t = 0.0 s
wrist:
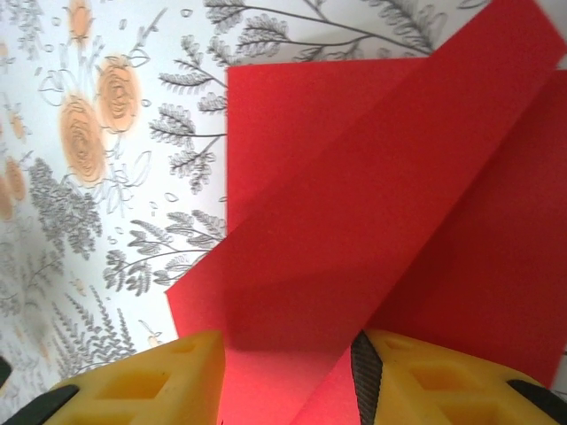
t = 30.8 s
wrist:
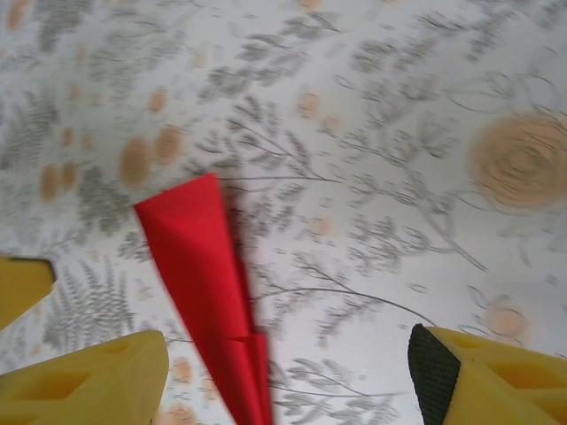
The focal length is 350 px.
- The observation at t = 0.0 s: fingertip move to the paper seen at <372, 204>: 1.9 cm right / 4.0 cm up / 0.3 cm forward
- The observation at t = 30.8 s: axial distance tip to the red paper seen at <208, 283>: 10.5 cm
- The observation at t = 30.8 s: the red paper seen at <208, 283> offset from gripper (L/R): 4.8 cm left
